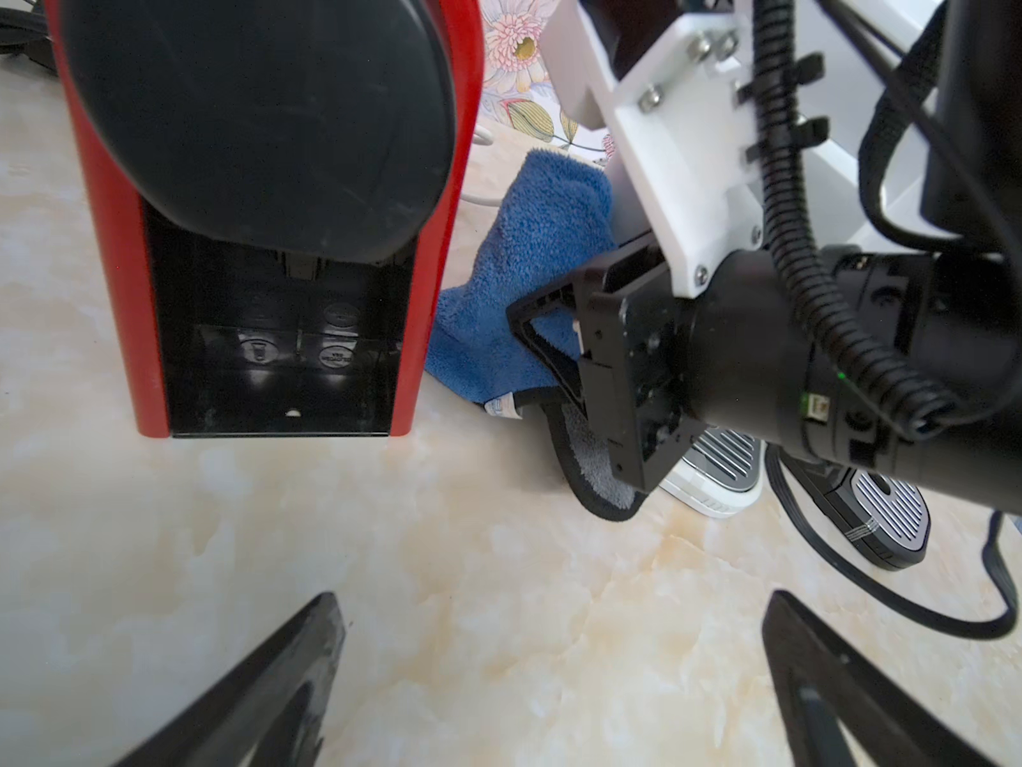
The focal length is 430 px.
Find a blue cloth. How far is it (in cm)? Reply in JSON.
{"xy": [550, 227], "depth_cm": 17.4}
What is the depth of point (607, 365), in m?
0.123
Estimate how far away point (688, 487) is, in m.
0.278
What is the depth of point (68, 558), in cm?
14.7
